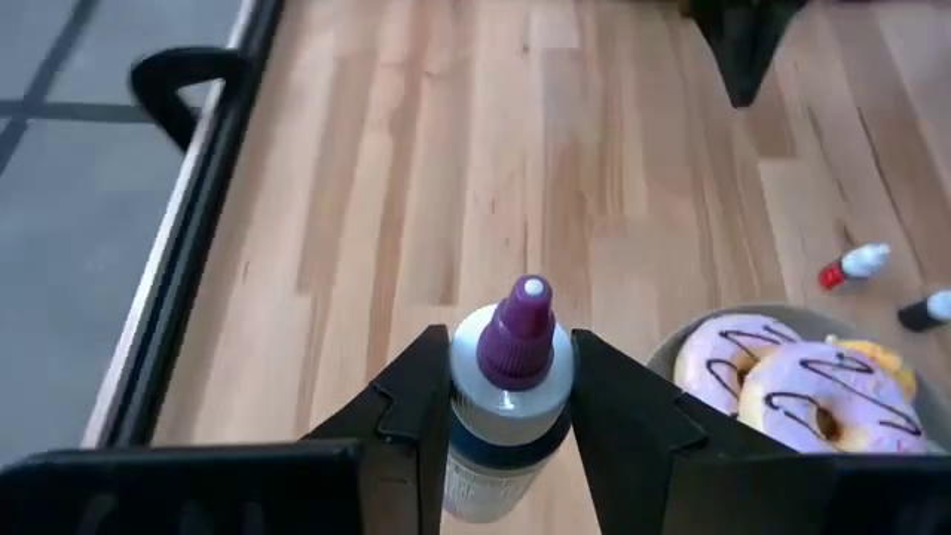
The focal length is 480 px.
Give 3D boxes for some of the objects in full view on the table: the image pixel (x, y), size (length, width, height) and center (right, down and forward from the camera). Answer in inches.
- small red bottle: [862, 262], [0.7, 0.5, 1.8], [9.4, 0.1, 11.9] in

